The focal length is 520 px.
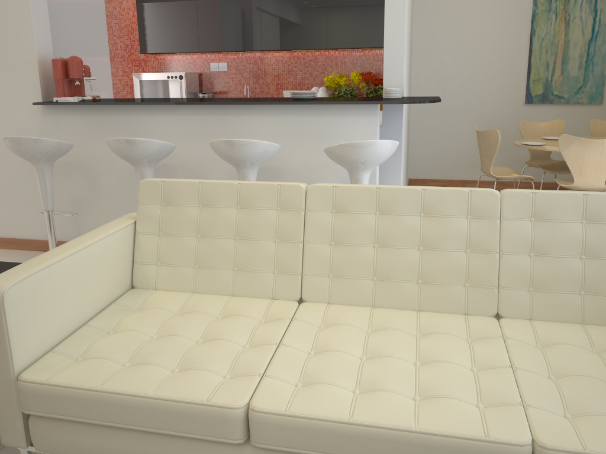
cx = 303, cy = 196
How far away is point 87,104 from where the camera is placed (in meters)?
3.82

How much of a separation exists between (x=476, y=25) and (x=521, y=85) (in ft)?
2.87

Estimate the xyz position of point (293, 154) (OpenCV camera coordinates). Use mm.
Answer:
(-64, -291, 3668)

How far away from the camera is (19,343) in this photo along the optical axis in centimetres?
172

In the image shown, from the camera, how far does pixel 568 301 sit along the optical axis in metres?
1.98

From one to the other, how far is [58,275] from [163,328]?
430 mm

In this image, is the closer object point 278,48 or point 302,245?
point 302,245

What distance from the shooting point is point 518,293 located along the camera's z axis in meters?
2.02

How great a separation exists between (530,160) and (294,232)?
162 inches

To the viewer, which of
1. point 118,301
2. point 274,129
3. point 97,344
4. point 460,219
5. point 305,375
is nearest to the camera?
point 305,375

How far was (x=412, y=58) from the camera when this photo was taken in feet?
20.7

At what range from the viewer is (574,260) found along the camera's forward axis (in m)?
1.99

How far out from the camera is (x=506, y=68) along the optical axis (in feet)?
20.0

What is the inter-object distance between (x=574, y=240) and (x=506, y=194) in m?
0.30

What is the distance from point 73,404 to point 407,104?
4.21 m

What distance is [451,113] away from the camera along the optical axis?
6.35m

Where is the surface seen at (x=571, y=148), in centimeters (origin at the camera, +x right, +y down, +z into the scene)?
(213, -38, 416)

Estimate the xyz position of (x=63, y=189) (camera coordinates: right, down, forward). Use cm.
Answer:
(-190, -5, 414)

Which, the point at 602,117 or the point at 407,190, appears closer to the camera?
the point at 407,190

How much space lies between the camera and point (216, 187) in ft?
7.58

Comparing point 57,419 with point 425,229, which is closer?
point 57,419

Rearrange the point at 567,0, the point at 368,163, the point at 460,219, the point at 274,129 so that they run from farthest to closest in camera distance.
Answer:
the point at 567,0 → the point at 274,129 → the point at 368,163 → the point at 460,219

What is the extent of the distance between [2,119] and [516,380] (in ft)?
13.5
